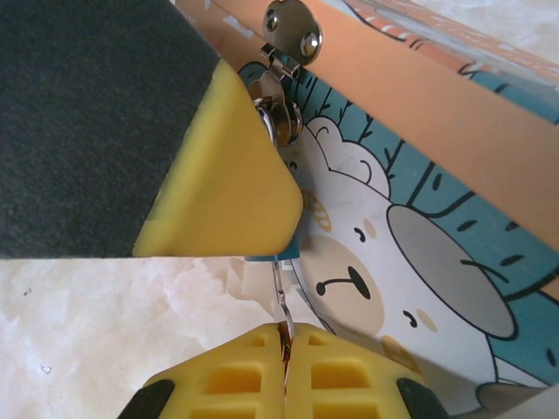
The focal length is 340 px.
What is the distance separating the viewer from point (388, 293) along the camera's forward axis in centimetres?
7.5

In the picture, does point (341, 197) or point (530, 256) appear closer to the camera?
point (530, 256)

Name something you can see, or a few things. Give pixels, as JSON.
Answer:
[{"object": "padlock", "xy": [273, 256]}, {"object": "thin silvery key", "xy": [279, 297]}]

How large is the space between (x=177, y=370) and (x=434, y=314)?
0.052 metres

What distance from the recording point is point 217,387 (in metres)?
0.072

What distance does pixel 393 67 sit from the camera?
6.2 cm

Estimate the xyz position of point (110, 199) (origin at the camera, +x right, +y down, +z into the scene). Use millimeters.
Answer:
(-24, -2, 48)

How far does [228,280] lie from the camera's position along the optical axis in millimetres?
192

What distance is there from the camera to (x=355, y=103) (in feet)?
0.230

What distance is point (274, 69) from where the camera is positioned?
9.4cm

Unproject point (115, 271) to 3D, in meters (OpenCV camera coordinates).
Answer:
(-0.102, 0.036, 0.213)

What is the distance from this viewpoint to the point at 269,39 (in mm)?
91

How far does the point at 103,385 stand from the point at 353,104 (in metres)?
0.189

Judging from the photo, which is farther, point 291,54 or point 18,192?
point 291,54

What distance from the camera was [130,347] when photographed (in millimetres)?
185

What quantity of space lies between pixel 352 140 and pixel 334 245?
2.7cm

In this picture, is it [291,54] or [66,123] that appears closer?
[66,123]

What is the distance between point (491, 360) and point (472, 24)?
272mm
